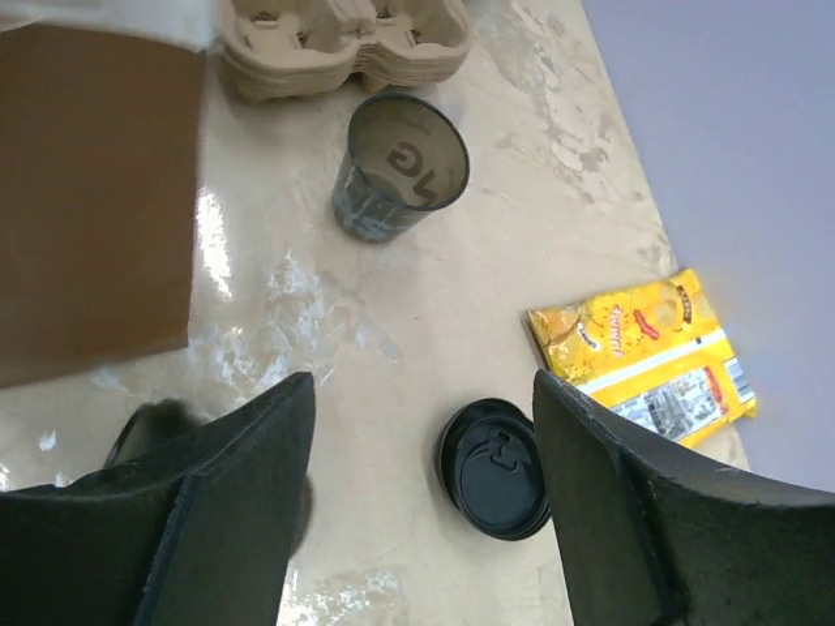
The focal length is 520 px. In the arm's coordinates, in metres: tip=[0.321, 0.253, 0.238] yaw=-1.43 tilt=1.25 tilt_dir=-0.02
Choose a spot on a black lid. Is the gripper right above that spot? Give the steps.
Black lid: pixel (495, 471)
Spot straight below the gripper: (278, 448)
Offset right in the picture ~ 0.155 m
Offset up in the picture ~ -0.012 m
Picture right, in the arm's axes = (cos(yaw), sin(yaw)) = (cos(-1.43), sin(-1.43)) = (0.140, -0.990)
Picture up, in the arm's axes = (-sin(yaw), cos(yaw)) = (0.990, 0.140)
Move = offset right * picture right + offset up * picture up = 0.155 * (0.140, -0.990) + (-0.012) * (0.990, 0.140) = (0.010, -0.155) m
Target = tip + move = (0.321, 0.253) + (0.010, -0.155) = (0.331, 0.098) m
Distance to move = sqrt(0.010**2 + (-0.155)**2) = 0.155 m
Lined up (within 0.02 m)? 0.155 >= 0.02, so no
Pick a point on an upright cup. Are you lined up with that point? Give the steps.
Upright cup: pixel (401, 164)
Spot straight below the gripper: (278, 448)
Offset right in the picture ~ 0.069 m
Offset up in the picture ~ 0.223 m
Picture right, in the arm's axes = (cos(yaw), sin(yaw)) = (cos(-1.43), sin(-1.43)) = (0.140, -0.990)
Picture up, in the arm's axes = (-sin(yaw), cos(yaw)) = (0.990, 0.140)
Move = offset right * picture right + offset up * picture up = 0.069 * (0.140, -0.990) + 0.223 * (0.990, 0.140) = (0.230, -0.037) m
Target = tip + move = (0.321, 0.253) + (0.230, -0.037) = (0.551, 0.216) m
Distance to move = sqrt(0.230**2 + (-0.037)**2) = 0.233 m
Lined up (within 0.02 m)? 0.233 >= 0.02, so no
